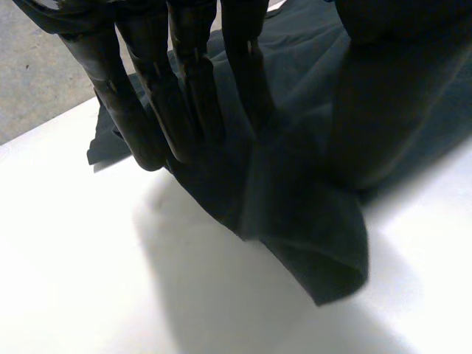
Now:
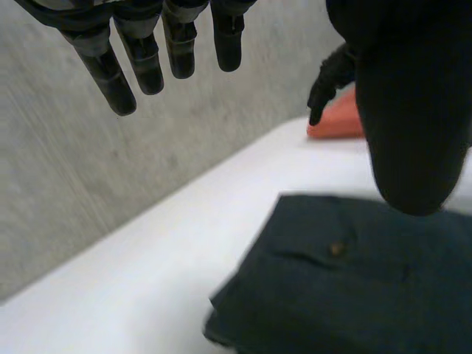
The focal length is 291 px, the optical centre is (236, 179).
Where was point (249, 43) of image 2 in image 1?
out of view
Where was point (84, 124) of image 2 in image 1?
out of view
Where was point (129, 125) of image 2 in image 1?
out of view
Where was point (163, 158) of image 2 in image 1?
out of view
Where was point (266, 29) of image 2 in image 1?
out of view
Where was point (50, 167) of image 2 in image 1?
out of view
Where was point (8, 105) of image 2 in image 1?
out of view
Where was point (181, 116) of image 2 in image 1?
out of view
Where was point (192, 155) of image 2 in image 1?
out of view
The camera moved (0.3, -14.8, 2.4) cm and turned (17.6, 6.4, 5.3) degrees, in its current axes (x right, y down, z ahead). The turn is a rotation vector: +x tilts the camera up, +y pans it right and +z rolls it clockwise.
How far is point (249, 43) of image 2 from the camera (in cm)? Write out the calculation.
Same point in image 1: out of view, so can't triangulate
Depth ≈ 84.2 cm
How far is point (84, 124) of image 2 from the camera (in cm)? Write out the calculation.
Same point in image 1: out of view, so can't triangulate
Depth ≈ 59.5 cm
